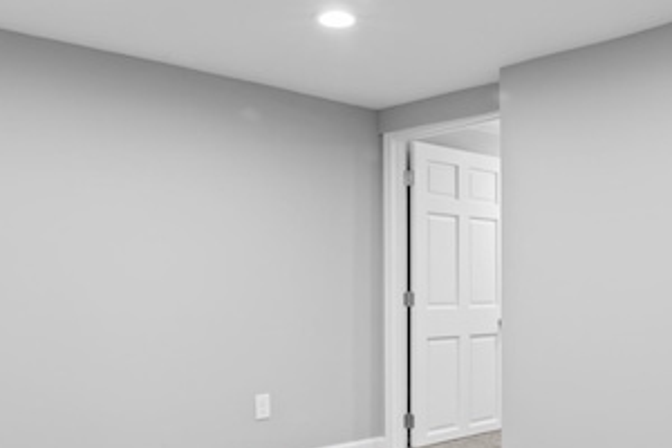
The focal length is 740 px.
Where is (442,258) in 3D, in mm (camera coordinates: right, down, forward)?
(706, 233, 4842)

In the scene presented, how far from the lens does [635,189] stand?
3165 millimetres

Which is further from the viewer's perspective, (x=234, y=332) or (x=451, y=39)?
(x=234, y=332)

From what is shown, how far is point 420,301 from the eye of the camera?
4702 mm

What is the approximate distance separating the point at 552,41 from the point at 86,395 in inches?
107

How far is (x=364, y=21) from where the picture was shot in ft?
10.6

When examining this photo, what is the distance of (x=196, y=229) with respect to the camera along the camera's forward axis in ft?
13.1

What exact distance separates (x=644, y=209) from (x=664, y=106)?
0.44m

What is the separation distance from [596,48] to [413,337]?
2128 millimetres

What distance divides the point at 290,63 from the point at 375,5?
92 cm

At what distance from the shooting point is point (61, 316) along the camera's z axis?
11.6 ft

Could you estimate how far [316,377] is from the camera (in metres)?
4.43

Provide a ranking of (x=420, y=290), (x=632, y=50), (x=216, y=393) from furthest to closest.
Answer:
1. (x=420, y=290)
2. (x=216, y=393)
3. (x=632, y=50)

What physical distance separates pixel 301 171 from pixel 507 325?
1.56 m

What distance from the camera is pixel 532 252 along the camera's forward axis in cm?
356

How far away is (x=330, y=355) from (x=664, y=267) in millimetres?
2129

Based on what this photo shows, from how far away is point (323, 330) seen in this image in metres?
4.48

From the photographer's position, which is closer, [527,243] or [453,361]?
[527,243]

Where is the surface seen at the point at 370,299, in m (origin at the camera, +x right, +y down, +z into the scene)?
(0.23, 0.48, 4.72)

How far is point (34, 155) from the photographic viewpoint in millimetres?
3525

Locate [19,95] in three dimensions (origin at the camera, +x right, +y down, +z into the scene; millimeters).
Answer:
(-1405, -566, 3503)

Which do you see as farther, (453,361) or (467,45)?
(453,361)

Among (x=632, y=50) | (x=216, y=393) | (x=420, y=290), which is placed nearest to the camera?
(x=632, y=50)
